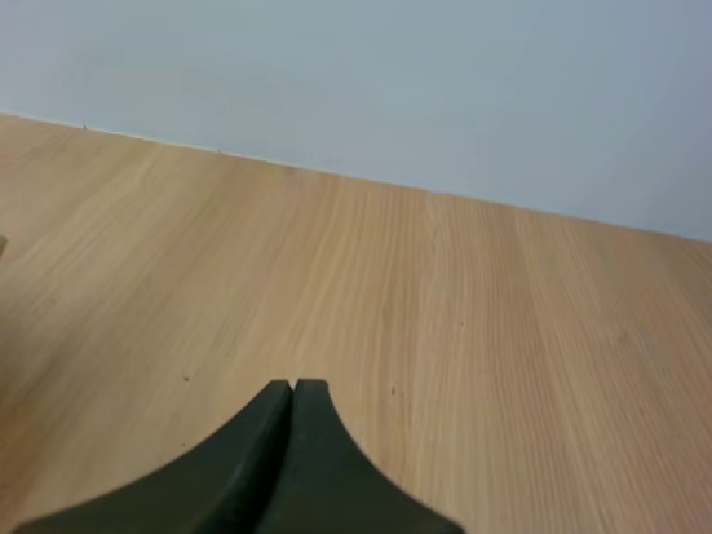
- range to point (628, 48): 386 mm
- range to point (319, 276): 353 mm
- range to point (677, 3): 365 mm
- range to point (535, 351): 321 mm
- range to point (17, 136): 456 mm
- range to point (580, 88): 408 mm
